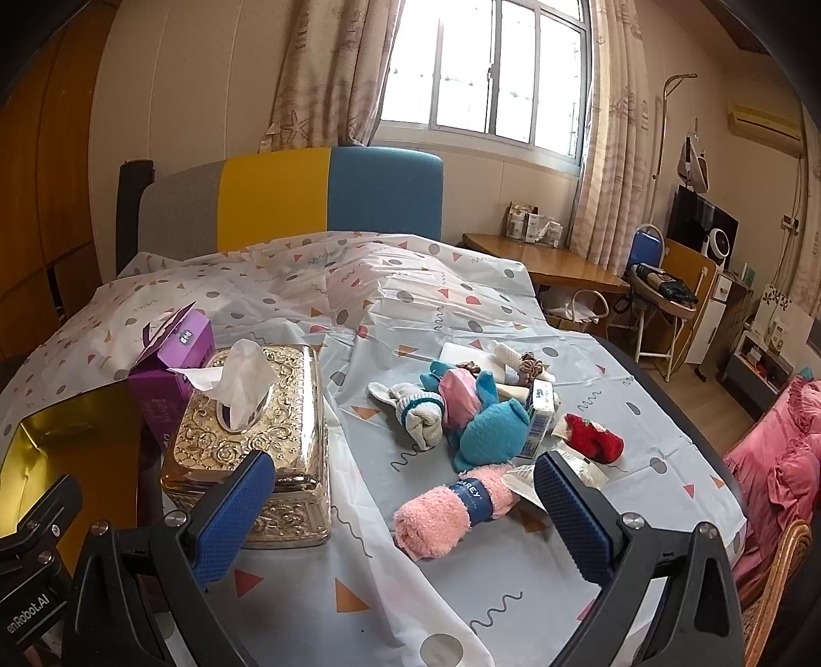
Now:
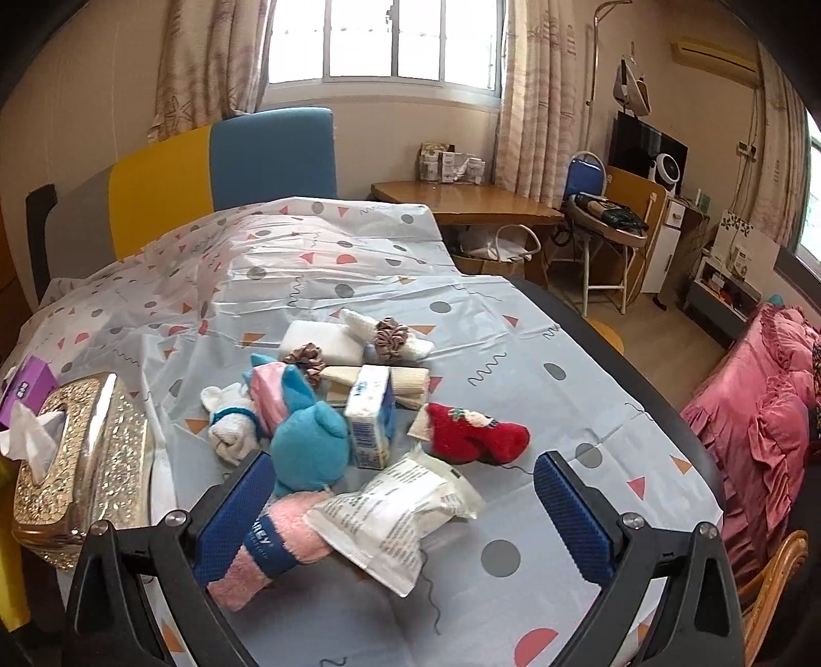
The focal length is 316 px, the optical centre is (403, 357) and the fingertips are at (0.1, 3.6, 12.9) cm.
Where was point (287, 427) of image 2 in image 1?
[489, 414]
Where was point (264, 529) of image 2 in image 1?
[474, 486]
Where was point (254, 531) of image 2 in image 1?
[467, 487]
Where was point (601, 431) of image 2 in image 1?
[665, 451]
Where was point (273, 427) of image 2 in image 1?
[465, 416]
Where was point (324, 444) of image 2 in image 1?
[518, 427]
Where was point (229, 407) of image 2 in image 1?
[424, 396]
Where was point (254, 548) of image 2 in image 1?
[469, 500]
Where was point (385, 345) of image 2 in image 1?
[528, 372]
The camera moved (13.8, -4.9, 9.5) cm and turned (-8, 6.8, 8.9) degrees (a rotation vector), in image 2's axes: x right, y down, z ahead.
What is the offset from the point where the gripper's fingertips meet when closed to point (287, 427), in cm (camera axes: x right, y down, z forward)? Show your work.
Match in image 1: (489, 414)
Lens distortion: too large to triangulate
Estimated depth ≈ 21.6 cm
Right of the camera ≈ -8.5 cm
Down from the camera ≈ 5.1 cm
From the fingertips = (right, down, depth) − fingertips = (-8.5, 5.1, 21.6) − (0.1, 3.6, 12.9) = (-8.6, 1.5, 8.7) cm
Between the fingers? no
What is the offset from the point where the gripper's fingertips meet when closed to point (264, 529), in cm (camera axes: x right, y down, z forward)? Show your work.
Match in image 1: (474, 486)
Lens distortion: too large to triangulate
Estimated depth ≈ 17.6 cm
Right of the camera ≈ -9.4 cm
Down from the camera ≈ 11.6 cm
From the fingertips = (right, down, depth) − fingertips = (-9.4, 11.6, 17.6) − (0.1, 3.6, 12.9) = (-9.5, 8.0, 4.7) cm
Between the fingers? no
